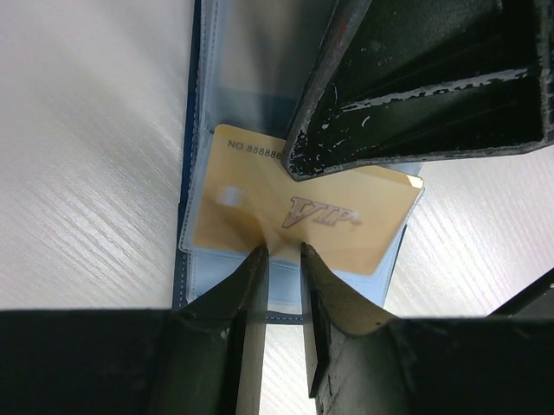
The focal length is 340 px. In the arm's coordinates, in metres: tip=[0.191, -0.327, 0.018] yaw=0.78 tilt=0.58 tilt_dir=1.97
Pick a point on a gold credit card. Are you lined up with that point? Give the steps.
Gold credit card: pixel (349, 213)
Spot straight below the gripper: (283, 251)
Error right in the image ≈ 0.028 m
Error up in the image ≈ 0.017 m
Image right, in the arm's axes = (cos(yaw), sin(yaw)) = (cos(0.78), sin(0.78)) = (0.711, 0.703)
Image up, in the arm's axes = (-sin(yaw), cos(yaw)) = (-0.703, 0.711)
Move = error right × image right + error up × image up = 0.028 × (0.711, 0.703) + 0.017 × (-0.703, 0.711) = (0.008, 0.032) m
New position = tip + move = (0.191, -0.327) + (0.008, 0.032) = (0.199, -0.295) m
Length of the move = √(0.008² + 0.032²) = 0.033 m
Lined up (within 0.02 m)? 0.033 ≥ 0.02, so no
